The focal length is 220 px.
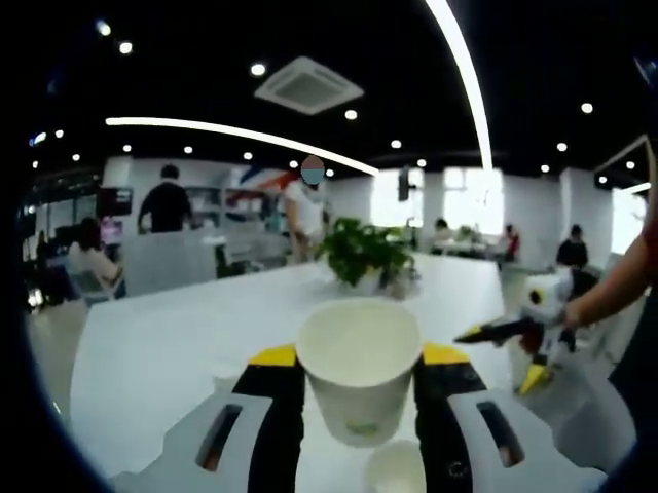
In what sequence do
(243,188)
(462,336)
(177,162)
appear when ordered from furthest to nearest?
(243,188) → (177,162) → (462,336)

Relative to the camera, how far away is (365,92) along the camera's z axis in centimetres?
196.0

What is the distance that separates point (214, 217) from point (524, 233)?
24.491 ft

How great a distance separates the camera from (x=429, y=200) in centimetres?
556.8

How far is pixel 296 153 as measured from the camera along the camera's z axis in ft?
18.61

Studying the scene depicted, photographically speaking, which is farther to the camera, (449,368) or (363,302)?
(363,302)

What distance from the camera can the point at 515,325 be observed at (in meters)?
0.26

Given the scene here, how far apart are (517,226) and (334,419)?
19.099 feet

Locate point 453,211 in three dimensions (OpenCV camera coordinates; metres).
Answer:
(2.701, -1.084, 5.206)

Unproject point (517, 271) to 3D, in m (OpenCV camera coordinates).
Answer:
(4.073, 0.465, 4.189)

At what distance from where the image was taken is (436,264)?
1.54 m

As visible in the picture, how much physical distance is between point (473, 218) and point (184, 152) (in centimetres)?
730.1

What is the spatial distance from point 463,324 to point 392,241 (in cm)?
40.5

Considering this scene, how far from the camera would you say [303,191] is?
1.69m

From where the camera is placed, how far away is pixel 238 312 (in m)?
0.64

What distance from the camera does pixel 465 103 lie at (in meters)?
2.42

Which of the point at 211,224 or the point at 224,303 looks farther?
the point at 211,224

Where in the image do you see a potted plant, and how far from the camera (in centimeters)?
(363, 252), 76.0 centimeters

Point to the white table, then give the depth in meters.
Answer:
(175, 349), 0.370 meters
